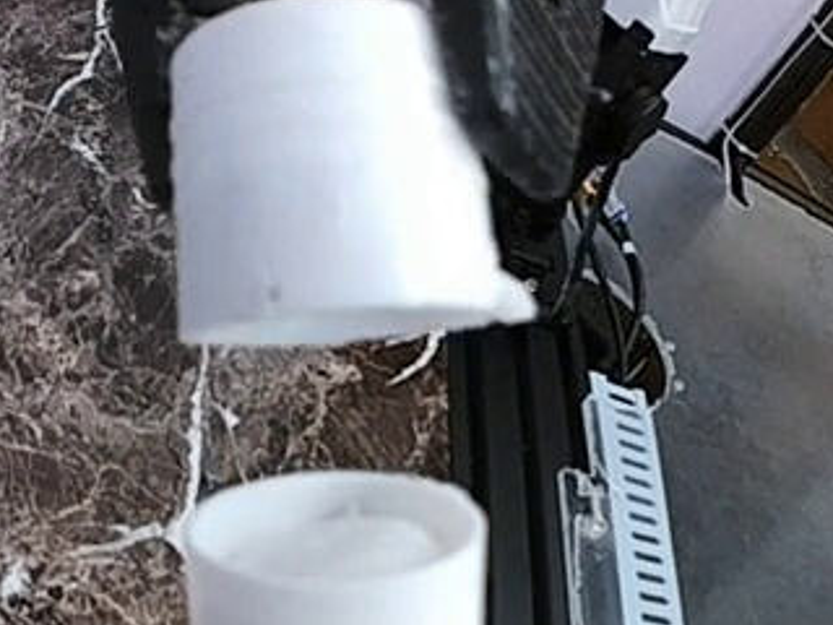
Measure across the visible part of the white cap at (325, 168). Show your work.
True size ≈ 2.2 cm
Endpoints: (170, 176), (479, 161)
Size in pixels = sqrt((479 - 170)^2 + (176 - 161)^2) = 309 px
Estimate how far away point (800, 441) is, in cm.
52.3
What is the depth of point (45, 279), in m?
0.36
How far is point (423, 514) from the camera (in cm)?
6.2
